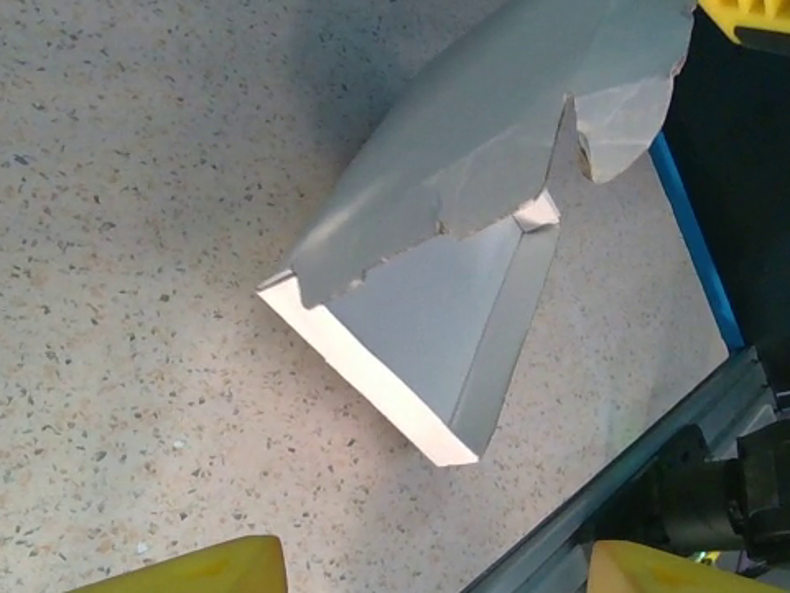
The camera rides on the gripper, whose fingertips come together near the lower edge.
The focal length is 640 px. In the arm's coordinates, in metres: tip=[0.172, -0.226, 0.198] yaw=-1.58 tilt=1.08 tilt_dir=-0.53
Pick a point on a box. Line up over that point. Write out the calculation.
Box: at (443, 289)
Where the gripper would land: (69, 589)
Error right in the image: about 0.171 m
Error up in the image: about 0.174 m
Image right, in the arm's axes = (cos(yaw), sin(yaw)) = (cos(-1.58), sin(-1.58)) = (-0.009, -1.000)
Image up, in the arm's axes = (-sin(yaw), cos(yaw)) = (1.000, -0.009)
Move = error right * image right + error up * image up = 0.171 * (-0.009, -1.000) + 0.174 * (1.000, -0.009) = (0.172, -0.173) m
Target = tip + move = (0.172, -0.226) + (0.172, -0.173) = (0.344, -0.399) m
Length of the move = sqrt(0.172^2 + (-0.173)^2) = 0.244 m
Lined up to begin with (within 0.02 m)? 0.244 >= 0.02, so no
